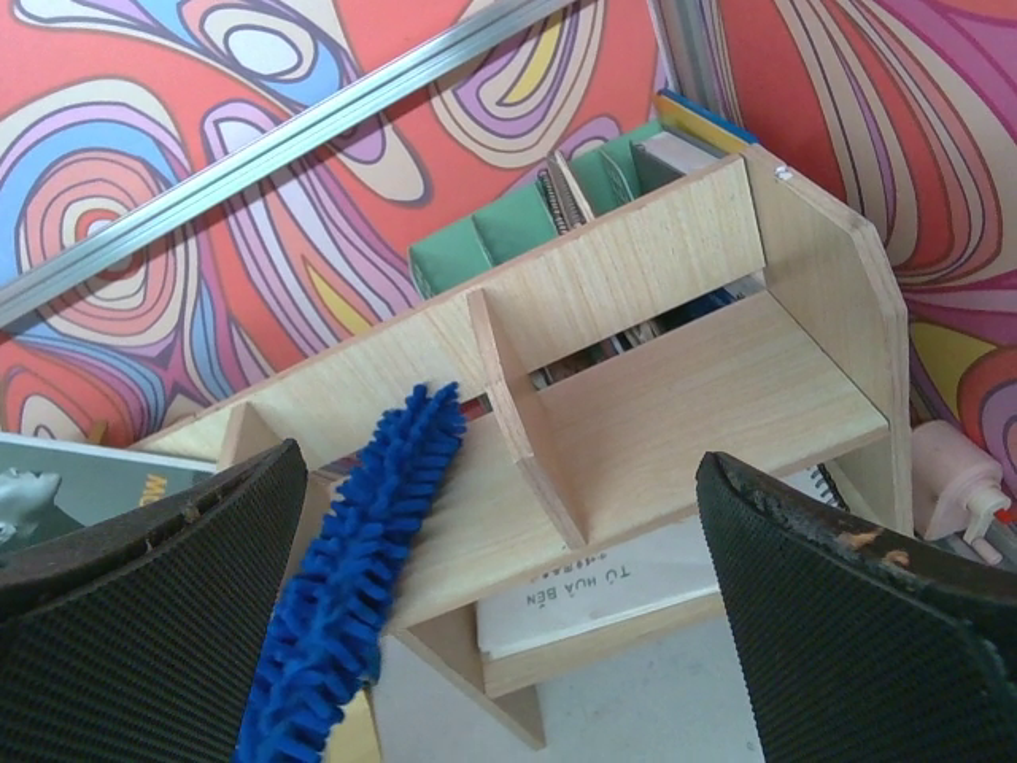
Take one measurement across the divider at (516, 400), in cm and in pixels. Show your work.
Real size ≈ 17.1 cm
Opposite edges: (472, 291), (576, 549)
Size in the image = √((576 - 472)² + (549 - 291)²) = 278 px
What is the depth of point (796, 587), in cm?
9.9
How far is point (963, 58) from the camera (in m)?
0.34
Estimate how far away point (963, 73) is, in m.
0.34
